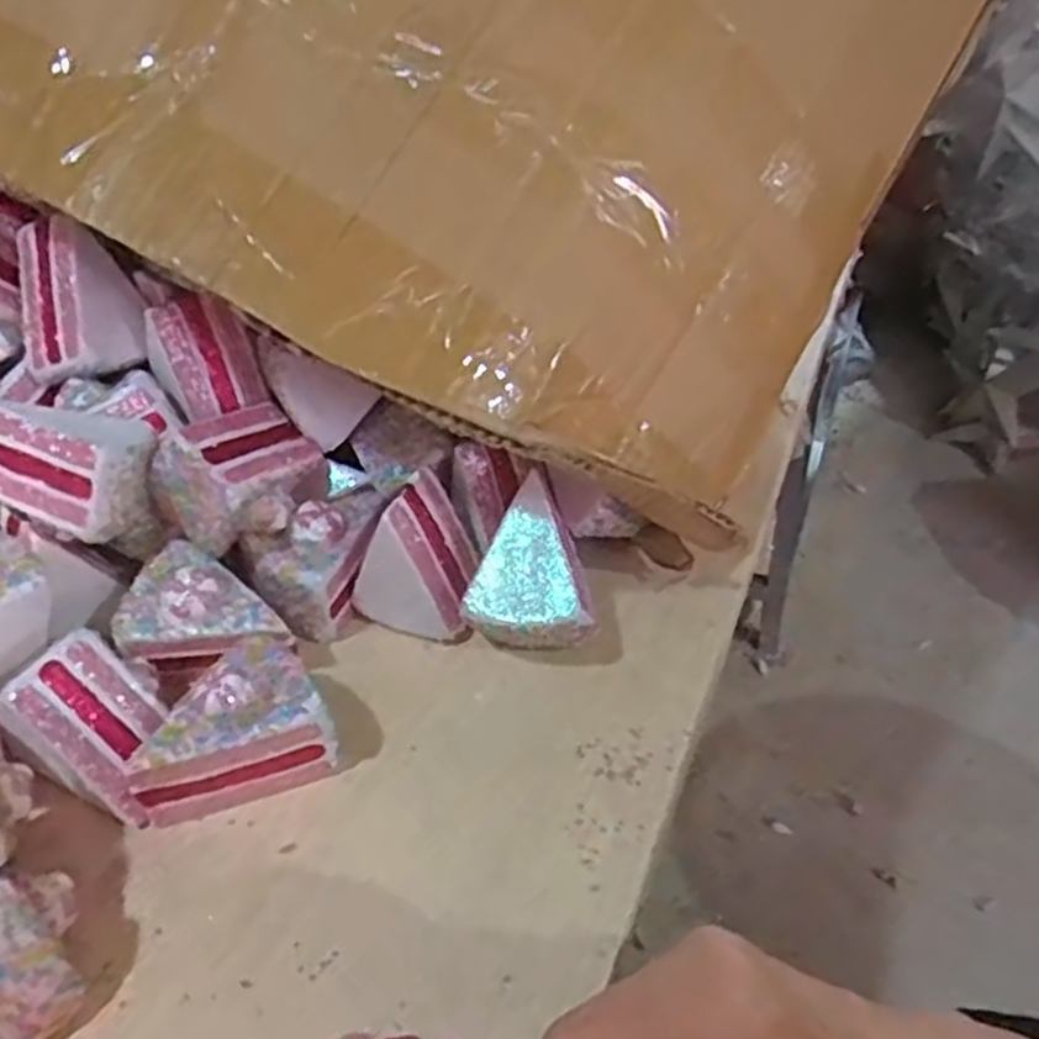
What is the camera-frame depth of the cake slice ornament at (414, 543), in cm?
49.5
